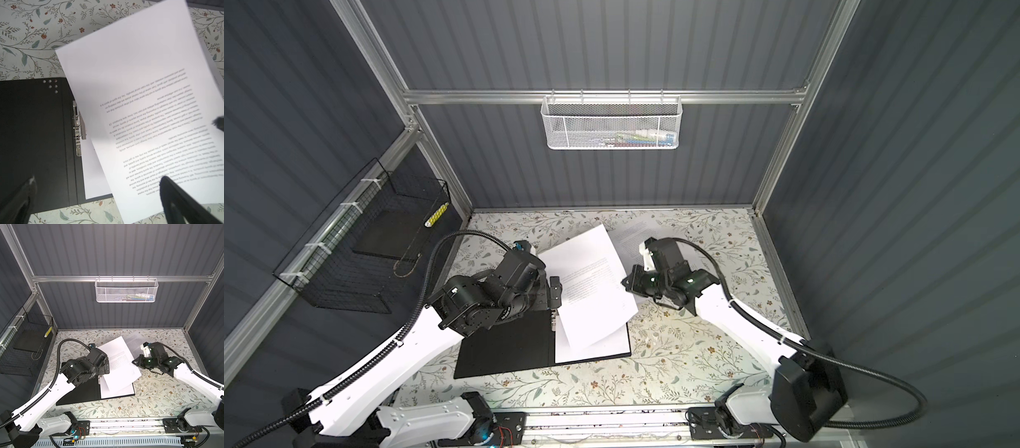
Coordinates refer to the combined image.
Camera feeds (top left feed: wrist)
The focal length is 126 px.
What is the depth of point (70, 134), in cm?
32.7
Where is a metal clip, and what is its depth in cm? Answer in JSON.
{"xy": [78, 132], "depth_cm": 33.0}
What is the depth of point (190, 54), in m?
0.193
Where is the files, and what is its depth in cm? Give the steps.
Pixel: (151, 97)
Endpoints: (97, 157), (223, 99)
Apparent size = sqrt((223 - 97)^2 + (157 - 99)^2) = 139 px
Real size: about 20.9 cm
Distance from the camera = focal length * real size / apparent size = 126 * 20.9 / 139 = 18.9 cm
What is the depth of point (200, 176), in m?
0.197
